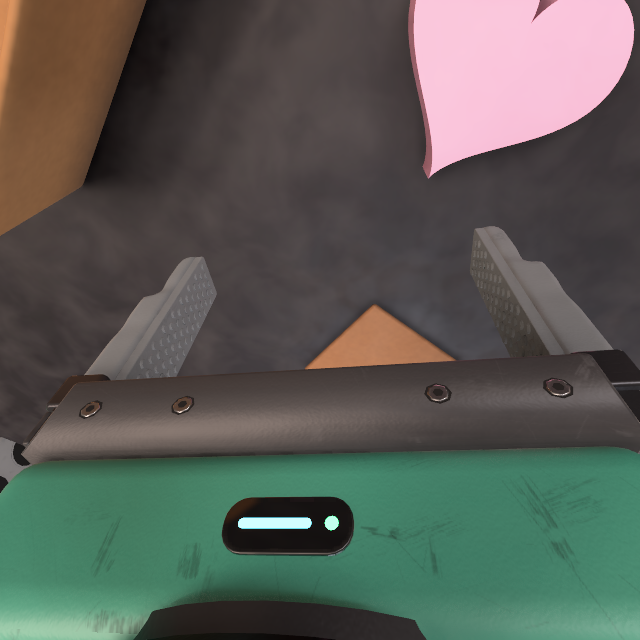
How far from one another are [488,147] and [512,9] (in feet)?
0.18

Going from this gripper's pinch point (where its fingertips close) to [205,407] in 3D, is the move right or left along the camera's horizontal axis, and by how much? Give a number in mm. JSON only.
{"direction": "left", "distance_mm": 29}

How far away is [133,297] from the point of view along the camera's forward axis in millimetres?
297

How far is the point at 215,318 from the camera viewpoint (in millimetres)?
304

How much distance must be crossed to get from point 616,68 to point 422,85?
0.08m

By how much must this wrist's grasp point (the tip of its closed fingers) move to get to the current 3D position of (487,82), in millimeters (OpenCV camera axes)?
(71, -85, 14)

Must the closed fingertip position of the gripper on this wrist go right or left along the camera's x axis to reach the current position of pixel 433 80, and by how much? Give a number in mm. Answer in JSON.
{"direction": "right", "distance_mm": 46}

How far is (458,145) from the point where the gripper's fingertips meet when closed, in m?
0.10

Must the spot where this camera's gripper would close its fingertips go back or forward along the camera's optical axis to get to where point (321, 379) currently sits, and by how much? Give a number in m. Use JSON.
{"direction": "back", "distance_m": 0.085}

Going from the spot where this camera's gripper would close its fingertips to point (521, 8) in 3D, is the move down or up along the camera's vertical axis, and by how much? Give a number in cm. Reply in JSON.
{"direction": "up", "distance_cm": 10.6}

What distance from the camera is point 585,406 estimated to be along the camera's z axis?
0.211 ft

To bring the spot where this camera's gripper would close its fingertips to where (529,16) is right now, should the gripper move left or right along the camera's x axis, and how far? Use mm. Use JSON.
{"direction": "right", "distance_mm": 82}

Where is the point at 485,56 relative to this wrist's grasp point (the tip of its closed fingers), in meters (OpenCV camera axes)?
(0.067, -0.093, 0.008)

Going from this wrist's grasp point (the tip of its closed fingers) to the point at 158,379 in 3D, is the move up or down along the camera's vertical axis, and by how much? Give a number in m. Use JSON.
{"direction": "down", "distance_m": 0.037}

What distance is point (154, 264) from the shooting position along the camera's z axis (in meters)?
0.28

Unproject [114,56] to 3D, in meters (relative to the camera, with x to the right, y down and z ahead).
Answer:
(-0.099, -0.127, 0.184)

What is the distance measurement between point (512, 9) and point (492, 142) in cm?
5.2

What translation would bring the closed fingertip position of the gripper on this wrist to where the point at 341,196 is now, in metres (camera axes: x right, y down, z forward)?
(0.007, -0.052, 0.074)

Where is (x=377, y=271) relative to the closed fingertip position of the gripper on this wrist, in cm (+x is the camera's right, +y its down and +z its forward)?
(3.4, -1.0, 10.4)

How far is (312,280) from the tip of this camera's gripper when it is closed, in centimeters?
11.3
